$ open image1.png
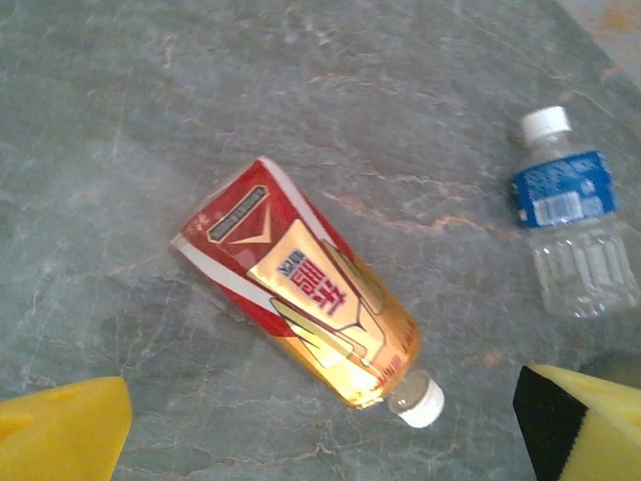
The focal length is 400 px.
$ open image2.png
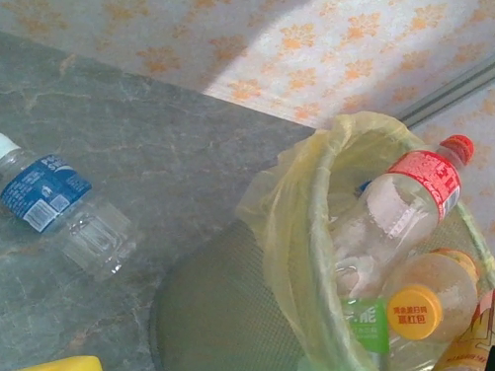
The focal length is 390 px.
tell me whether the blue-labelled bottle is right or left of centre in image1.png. right
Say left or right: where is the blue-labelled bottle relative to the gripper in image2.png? left
